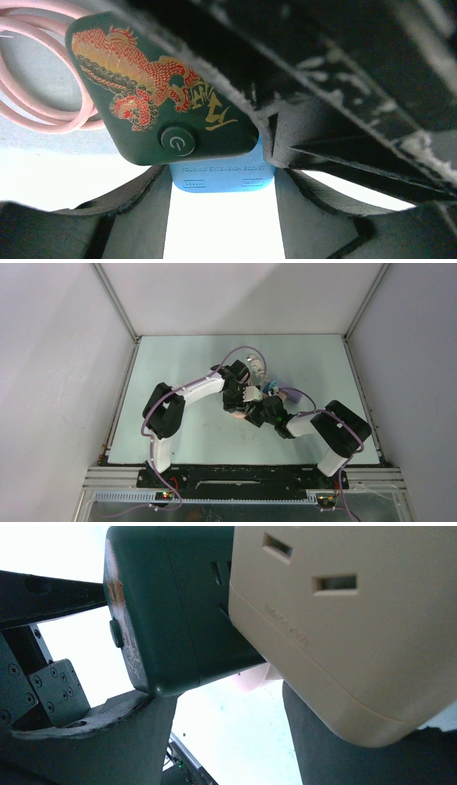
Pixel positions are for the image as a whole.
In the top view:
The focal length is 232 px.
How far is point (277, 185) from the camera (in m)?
0.135
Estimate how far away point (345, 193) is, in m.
0.215
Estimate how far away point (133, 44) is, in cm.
6.6
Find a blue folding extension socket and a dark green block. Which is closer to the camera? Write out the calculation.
Blue folding extension socket: at (215, 173), depth ~ 13.6 cm
Dark green block: at (151, 86), depth ~ 7.3 cm
Comparison: 7.3 < 13.6
Closer to the camera: dark green block
